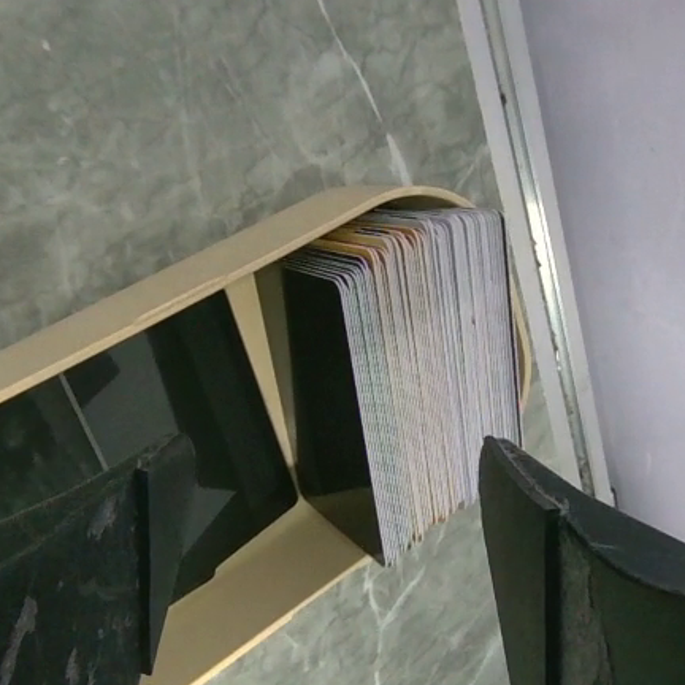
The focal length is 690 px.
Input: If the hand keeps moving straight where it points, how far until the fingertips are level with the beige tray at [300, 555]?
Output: 0.013 m.
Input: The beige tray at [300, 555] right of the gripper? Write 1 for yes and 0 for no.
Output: 0
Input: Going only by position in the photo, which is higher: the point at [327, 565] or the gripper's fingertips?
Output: The gripper's fingertips.
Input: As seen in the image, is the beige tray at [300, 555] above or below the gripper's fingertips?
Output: Below.
